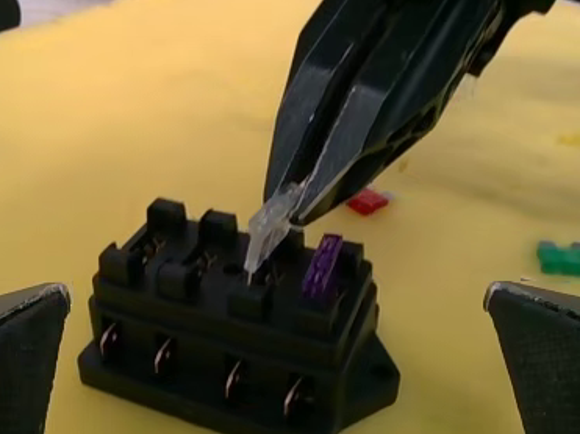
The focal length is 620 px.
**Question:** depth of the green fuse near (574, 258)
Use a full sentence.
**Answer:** Measured from the camera, the green fuse near (574, 258) is 0.197 m away.

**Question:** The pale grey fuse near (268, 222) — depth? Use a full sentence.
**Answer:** The range from the camera to the pale grey fuse near (268, 222) is 0.138 m.

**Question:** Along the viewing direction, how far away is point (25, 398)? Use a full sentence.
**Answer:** Looking through the camera, point (25, 398) is about 0.078 m away.

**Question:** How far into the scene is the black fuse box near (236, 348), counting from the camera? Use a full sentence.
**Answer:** The distance between the camera and the black fuse box near (236, 348) comes out to 0.136 m.

